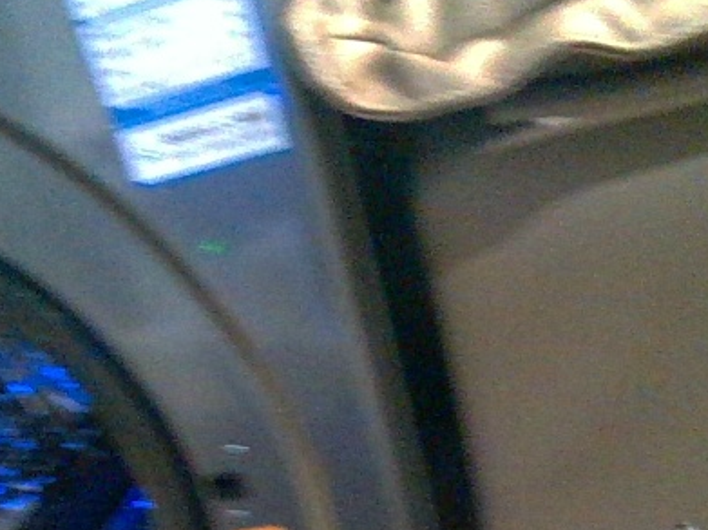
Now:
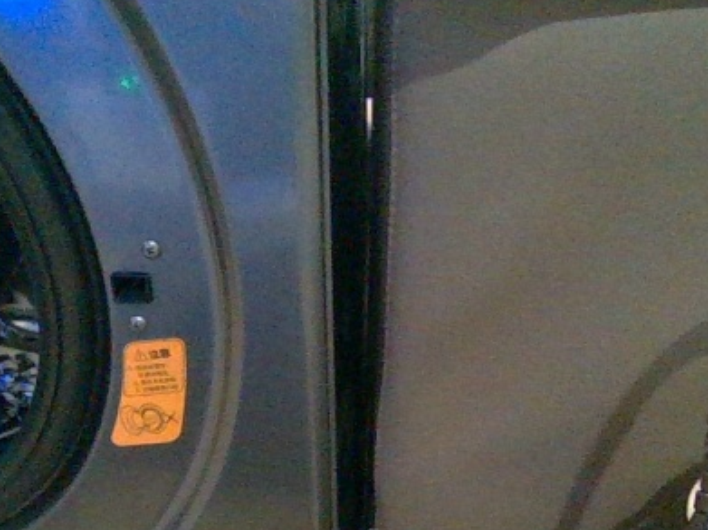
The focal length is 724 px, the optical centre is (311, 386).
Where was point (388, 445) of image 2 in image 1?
out of view
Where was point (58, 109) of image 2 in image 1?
[135, 348]
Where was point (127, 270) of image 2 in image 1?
[218, 473]
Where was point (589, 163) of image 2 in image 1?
[663, 308]
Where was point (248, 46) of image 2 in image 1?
[286, 271]
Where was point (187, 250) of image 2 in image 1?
[269, 450]
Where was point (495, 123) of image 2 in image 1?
[550, 286]
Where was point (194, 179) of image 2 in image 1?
[262, 390]
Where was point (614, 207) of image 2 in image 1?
[703, 346]
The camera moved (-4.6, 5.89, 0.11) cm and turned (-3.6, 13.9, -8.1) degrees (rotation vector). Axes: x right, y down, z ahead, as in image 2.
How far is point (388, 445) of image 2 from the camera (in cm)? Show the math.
In image 1: out of view, so can't triangulate
Depth by eye ~ 38.5 cm
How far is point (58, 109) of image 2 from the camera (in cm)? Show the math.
In image 1: (135, 348)
Lens distortion: small
Without the rotation = (135, 348) rotated by (3.6, -13.9, 8.1) degrees = (-57, 256)
Shift in y = 256 - 109 = 147 px
Pixels from centre = 256 - 386 = -130 px
Depth = (focal length * move down - pixels from centre * move ahead) / shift = (724 * 5.89 - (-130) * 0.11) / 147 = (4264.36 - (-14.3)) / 147 = 4278.66 / 147 = 29.1 cm
